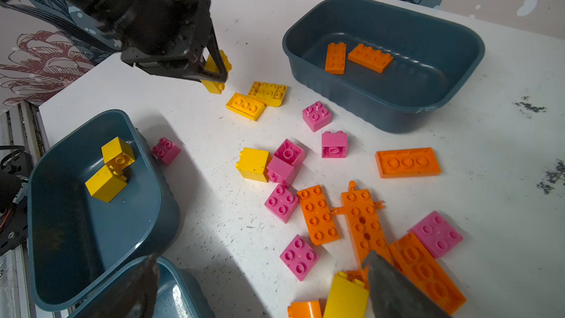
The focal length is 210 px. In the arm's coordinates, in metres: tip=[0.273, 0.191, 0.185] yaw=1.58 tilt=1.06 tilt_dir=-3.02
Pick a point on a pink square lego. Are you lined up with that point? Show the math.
Pink square lego: at (299, 256)
Going straight down, the gripper lands at: (294, 281)
Error right in the image ≈ 0.008 m
Error up in the image ≈ 0.021 m
Image right, in the arm's axes = (cos(yaw), sin(yaw)) = (cos(1.58), sin(1.58)) = (-0.009, 1.000)
Image up, in the arm's axes = (-sin(yaw), cos(yaw)) = (-1.000, -0.009)
Move = error right × image right + error up × image up = 0.008 × (-0.009, 1.000) + 0.021 × (-1.000, -0.009) = (-0.021, 0.008) m
New position = tip + move = (0.273, 0.191) + (-0.021, 0.008) = (0.252, 0.199) m
Length of the move = √((-0.021)² + 0.008²) = 0.022 m
Lined up (within 0.02 m)? 0.022 ≥ 0.02, so no
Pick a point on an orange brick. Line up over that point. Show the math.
Orange brick: at (415, 263)
Going straight down, the gripper lands at: (294, 281)
Error right in the image ≈ 0.123 m
Error up in the image ≈ 0.012 m
Image right, in the arm's axes = (cos(yaw), sin(yaw)) = (cos(1.58), sin(1.58)) = (-0.009, 1.000)
Image up, in the arm's axes = (-sin(yaw), cos(yaw)) = (-1.000, -0.009)
Move = error right × image right + error up × image up = 0.123 × (-0.009, 1.000) + 0.012 × (-1.000, -0.009) = (-0.013, 0.123) m
New position = tip + move = (0.273, 0.191) + (-0.013, 0.123) = (0.260, 0.314) m
Length of the move = √((-0.013)² + 0.123²) = 0.124 m
Already lined up (within 0.02 m)? 0.124 ≥ 0.02, so no
